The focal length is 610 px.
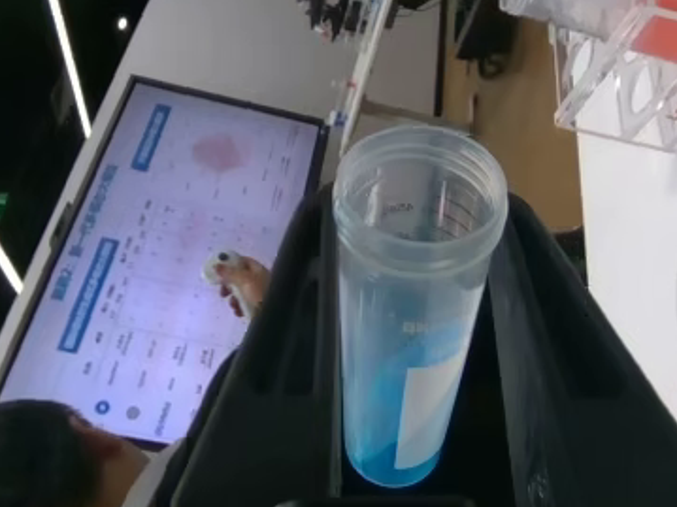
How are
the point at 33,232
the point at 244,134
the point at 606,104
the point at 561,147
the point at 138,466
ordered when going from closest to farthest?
the point at 606,104 < the point at 138,466 < the point at 561,147 < the point at 244,134 < the point at 33,232

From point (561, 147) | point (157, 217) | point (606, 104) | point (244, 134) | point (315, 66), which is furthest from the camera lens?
point (315, 66)

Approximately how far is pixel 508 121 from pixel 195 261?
1.64 m

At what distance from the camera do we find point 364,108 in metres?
3.19

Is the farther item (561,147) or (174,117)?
(174,117)

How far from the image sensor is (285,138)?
342.3cm

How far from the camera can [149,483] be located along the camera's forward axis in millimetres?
665

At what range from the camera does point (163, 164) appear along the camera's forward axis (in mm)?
3224

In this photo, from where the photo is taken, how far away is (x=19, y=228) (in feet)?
16.31

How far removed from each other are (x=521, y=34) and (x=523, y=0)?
2.81 m

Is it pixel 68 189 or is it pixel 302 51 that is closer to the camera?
pixel 68 189

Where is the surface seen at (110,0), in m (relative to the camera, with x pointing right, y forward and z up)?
(-2.061, 5.472, 2.289)

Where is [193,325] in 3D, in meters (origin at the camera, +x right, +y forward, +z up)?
(-0.680, 2.904, -0.334)

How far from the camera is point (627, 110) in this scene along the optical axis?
378 mm

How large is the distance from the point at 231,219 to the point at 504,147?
1.41m

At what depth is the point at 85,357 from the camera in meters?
2.75

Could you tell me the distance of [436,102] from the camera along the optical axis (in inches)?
168.72

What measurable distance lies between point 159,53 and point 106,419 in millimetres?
2229

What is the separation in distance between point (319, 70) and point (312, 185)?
0.99 metres

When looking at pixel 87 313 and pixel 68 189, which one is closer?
pixel 87 313

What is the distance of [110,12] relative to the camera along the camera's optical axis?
18.019ft

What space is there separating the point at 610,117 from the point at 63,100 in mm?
5504

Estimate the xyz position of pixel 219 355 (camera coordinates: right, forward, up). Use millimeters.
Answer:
(-548, 2866, -470)
